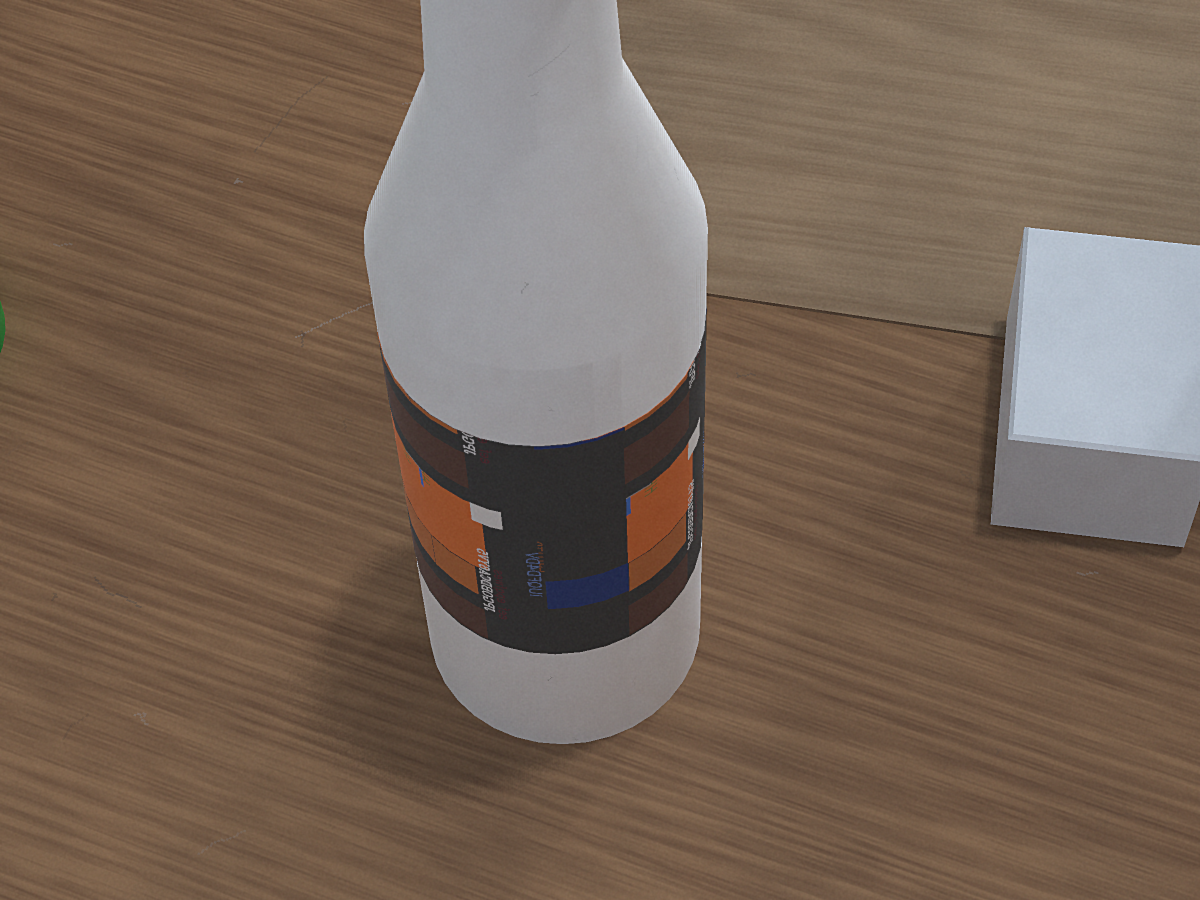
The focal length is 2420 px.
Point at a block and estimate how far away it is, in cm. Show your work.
Location: (1101, 389)
Endpoints: (1092, 536), (1117, 237)
Span in pixels = √((1117 - 1092)² + (536 - 237)²) = 300 px
True span ≈ 6.8 cm
Distance from the camera = focal length × true span / span in pixels = 2420 × 6.8 / 300 = 54.9 cm
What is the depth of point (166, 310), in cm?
58.7
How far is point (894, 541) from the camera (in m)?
0.545
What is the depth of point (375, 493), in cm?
55.6
